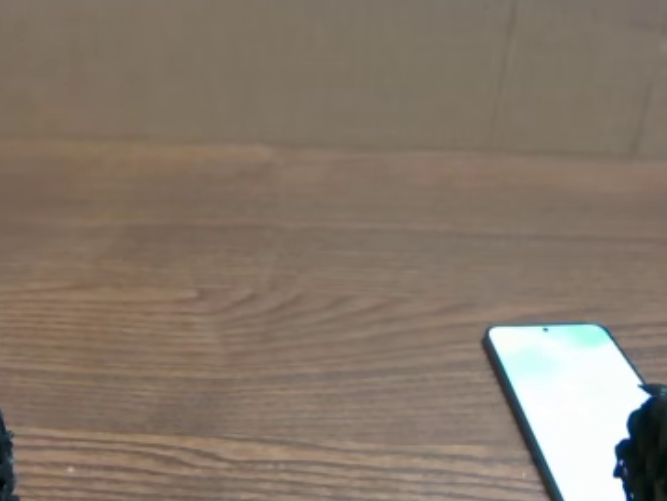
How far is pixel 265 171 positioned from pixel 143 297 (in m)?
0.206

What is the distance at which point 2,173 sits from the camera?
1.773 ft

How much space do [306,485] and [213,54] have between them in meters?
0.430

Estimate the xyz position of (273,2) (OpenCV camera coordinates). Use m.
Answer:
(-0.057, -0.231, 0.550)

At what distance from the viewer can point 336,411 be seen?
0.321 metres

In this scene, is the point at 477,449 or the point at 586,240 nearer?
the point at 477,449

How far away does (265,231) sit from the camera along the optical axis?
0.472 metres

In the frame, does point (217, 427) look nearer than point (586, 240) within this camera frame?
Yes

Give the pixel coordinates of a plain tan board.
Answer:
(262, 2)

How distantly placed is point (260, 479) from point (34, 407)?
12.9cm

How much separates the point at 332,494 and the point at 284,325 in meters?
0.121

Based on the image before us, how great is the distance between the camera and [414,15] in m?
0.558

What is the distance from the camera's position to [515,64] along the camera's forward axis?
0.581 meters

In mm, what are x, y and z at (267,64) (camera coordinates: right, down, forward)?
(-65, -182, 579)

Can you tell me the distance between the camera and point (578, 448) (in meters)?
0.300

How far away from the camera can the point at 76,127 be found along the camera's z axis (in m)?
0.611

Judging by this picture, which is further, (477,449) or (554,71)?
(554,71)

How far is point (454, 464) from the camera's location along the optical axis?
0.297 meters
